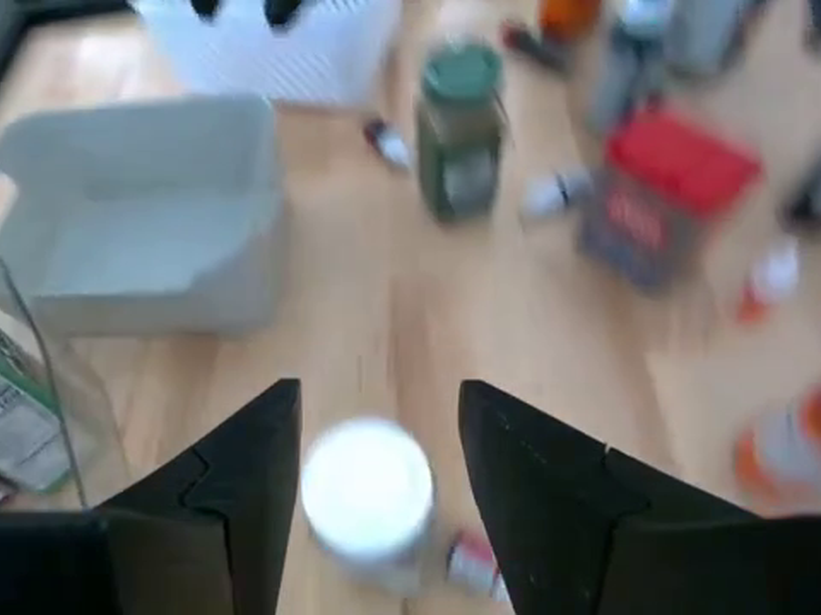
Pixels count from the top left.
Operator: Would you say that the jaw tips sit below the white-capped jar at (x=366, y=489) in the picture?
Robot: No
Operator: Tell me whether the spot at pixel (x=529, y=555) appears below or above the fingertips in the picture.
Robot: Below
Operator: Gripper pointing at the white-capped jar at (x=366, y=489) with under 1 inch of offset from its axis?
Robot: No
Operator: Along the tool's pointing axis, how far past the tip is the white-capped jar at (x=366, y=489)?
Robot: 5.7 centimeters
